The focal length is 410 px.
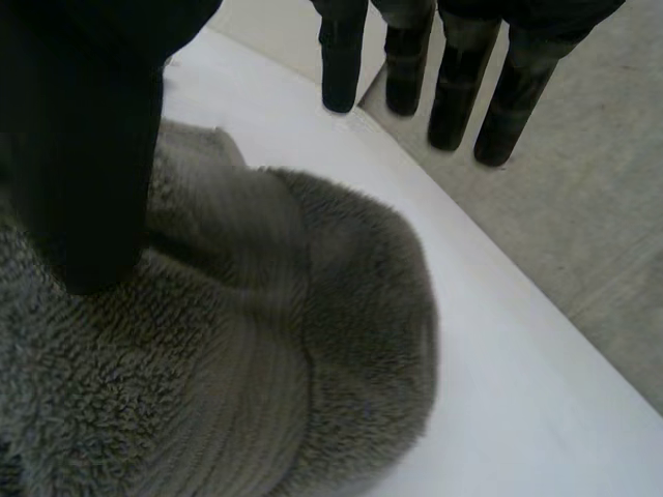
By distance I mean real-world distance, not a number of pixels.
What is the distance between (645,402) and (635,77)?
369 millimetres

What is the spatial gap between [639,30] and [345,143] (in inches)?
14.80

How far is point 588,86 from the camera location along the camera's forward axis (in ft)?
1.699

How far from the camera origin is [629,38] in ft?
1.616

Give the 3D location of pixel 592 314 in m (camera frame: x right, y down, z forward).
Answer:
(0.310, 0.081, 0.475)

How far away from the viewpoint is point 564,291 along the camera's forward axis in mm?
502

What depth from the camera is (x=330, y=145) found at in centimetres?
50.9

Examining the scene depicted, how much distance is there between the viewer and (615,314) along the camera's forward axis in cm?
45.7

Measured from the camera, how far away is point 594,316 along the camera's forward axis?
47.3 centimetres

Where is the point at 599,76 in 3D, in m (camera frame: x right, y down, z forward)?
(0.343, -0.214, 0.510)

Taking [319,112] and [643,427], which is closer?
[643,427]

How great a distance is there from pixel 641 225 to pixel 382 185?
0.293m

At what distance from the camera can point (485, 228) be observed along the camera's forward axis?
593mm

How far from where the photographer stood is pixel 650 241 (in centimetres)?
44.4

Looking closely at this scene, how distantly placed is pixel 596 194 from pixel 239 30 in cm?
56.8

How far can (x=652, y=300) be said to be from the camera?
0.434 metres

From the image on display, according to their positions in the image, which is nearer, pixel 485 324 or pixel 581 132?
pixel 485 324

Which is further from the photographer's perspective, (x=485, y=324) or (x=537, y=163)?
(x=537, y=163)

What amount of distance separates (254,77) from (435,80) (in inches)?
13.05

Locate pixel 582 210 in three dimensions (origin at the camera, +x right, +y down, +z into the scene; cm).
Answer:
(31.5, -4.3, 50.0)

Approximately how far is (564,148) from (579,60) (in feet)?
0.392
